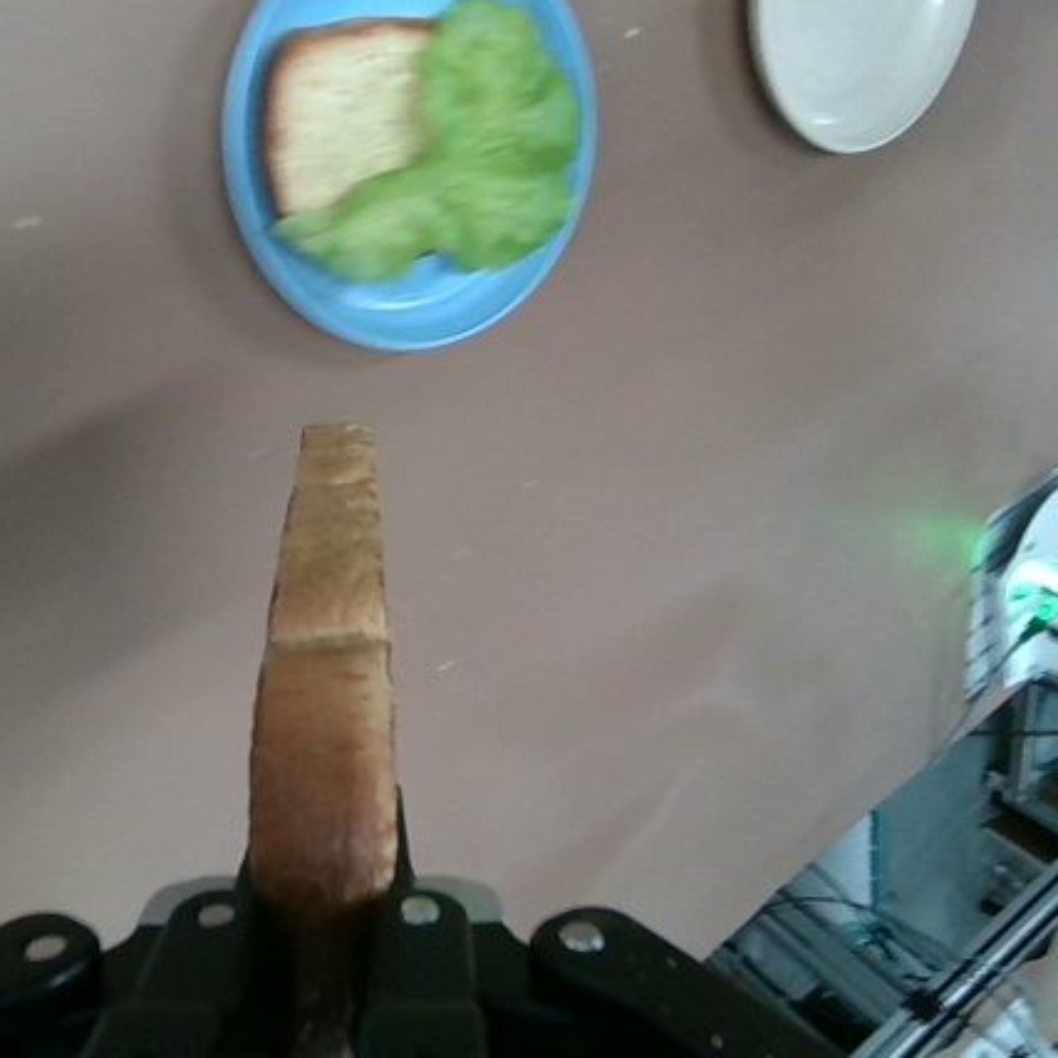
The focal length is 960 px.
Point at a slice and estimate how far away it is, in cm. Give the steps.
Pixel: (345, 122)
Endpoints: (348, 23), (348, 189)
Apparent size = 189 - 23 = 166 px
Real size ≈ 7.3 cm
Distance = focal length · real size / apparent size = 960 · 7.3 / 166 = 42.2 cm
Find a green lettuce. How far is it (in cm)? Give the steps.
Pixel: (481, 196)
Endpoints: (374, 280), (552, 57)
Apparent size = √((552 - 374)² + (280 - 57)²) = 285 px
Real size ≈ 14.6 cm
Distance = focal length · real size / apparent size = 960 · 14.6 / 285 = 49.2 cm
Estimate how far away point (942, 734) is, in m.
0.997
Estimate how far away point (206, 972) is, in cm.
10.3
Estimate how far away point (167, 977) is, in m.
0.100
